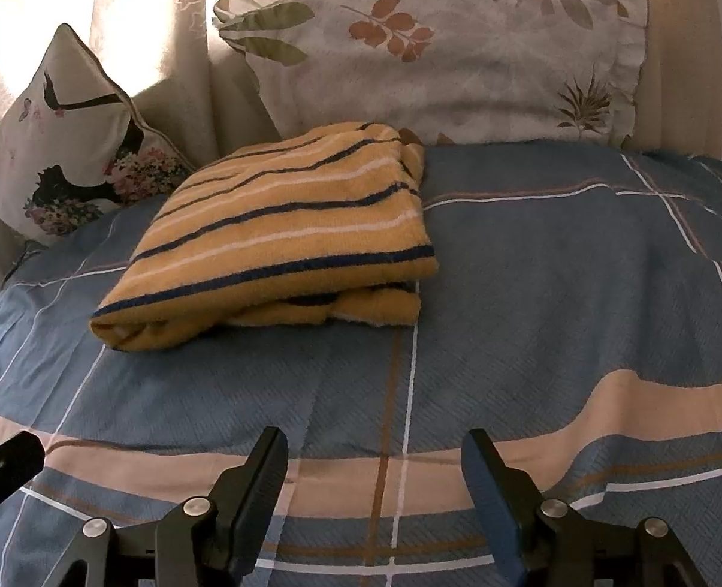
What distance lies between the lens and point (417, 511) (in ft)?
0.37

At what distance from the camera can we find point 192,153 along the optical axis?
458 mm

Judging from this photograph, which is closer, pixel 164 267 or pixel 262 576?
pixel 262 576

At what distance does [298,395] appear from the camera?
16.2 cm

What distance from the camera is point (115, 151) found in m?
0.37

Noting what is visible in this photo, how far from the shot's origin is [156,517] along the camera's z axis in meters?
0.12

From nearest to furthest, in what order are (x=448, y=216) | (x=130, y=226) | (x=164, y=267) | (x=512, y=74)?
(x=164, y=267), (x=448, y=216), (x=512, y=74), (x=130, y=226)

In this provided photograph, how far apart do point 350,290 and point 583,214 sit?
185 mm

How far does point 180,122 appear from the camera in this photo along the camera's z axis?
1.383 feet

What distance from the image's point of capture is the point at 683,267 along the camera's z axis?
175 millimetres

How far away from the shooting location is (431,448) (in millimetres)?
131

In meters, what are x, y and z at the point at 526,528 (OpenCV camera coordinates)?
(0.036, 0.050, 0.062)

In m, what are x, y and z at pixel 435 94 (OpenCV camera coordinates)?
(0.076, -0.215, 0.347)

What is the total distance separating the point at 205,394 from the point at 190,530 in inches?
4.65

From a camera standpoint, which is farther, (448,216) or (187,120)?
(187,120)

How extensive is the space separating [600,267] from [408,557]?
190 mm

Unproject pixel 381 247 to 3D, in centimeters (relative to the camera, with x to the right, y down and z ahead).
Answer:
(0.9, -2.1, 16.7)

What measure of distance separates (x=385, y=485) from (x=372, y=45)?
1.241 feet

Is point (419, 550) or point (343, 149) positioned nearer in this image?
point (419, 550)

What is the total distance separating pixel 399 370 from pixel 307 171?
4.99 inches

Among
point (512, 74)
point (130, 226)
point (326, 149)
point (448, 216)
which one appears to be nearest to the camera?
point (326, 149)

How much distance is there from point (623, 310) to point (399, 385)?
0.13 metres

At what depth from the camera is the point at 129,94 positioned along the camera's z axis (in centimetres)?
37.4
